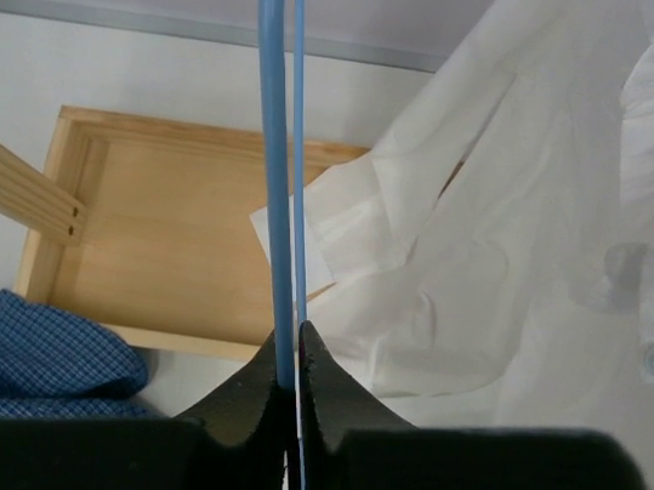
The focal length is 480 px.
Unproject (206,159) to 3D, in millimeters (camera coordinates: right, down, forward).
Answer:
(-138, -98, 543)

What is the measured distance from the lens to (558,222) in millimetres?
358

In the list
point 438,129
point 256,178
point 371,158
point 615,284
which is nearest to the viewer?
point 615,284

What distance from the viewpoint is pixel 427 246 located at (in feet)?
1.649

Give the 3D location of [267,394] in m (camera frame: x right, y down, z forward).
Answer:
(-0.011, 0.028, 0.088)

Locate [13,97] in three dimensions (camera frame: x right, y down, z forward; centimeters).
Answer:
(-37.1, -17.5, 54.9)

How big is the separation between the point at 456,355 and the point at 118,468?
0.474 meters

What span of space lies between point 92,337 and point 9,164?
0.171m

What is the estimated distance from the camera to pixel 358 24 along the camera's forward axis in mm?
572

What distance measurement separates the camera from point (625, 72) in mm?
197

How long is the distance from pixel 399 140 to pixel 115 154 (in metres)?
0.326

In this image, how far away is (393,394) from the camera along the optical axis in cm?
46.9

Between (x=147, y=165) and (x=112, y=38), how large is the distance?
178mm

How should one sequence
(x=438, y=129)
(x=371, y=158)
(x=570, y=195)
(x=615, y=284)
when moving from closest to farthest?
(x=615, y=284), (x=570, y=195), (x=438, y=129), (x=371, y=158)

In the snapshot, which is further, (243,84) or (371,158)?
(243,84)

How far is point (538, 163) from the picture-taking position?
0.388 m

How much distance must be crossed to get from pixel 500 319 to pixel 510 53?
234 mm

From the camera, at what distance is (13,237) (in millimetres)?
510

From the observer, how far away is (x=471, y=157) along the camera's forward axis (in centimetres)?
46.3

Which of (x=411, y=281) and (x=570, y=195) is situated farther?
(x=411, y=281)

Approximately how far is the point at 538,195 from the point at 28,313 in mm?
474

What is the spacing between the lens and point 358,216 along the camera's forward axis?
52.8 cm

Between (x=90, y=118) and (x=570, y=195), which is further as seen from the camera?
(x=90, y=118)
